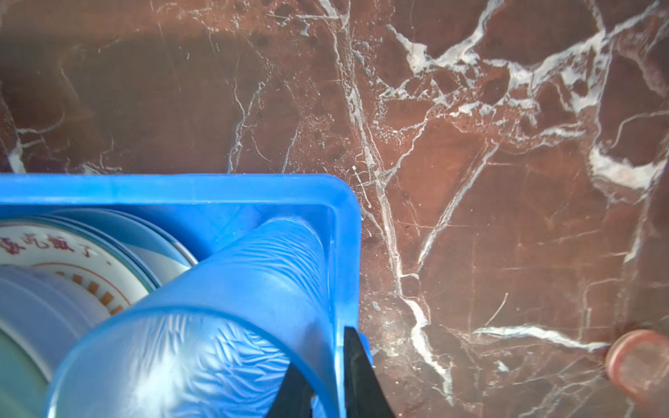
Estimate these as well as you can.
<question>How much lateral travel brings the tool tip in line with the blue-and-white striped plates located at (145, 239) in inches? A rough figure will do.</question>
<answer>Something like 6in left.</answer>
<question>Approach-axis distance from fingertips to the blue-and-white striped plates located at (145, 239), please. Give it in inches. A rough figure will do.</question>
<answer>Approx. 4in.</answer>
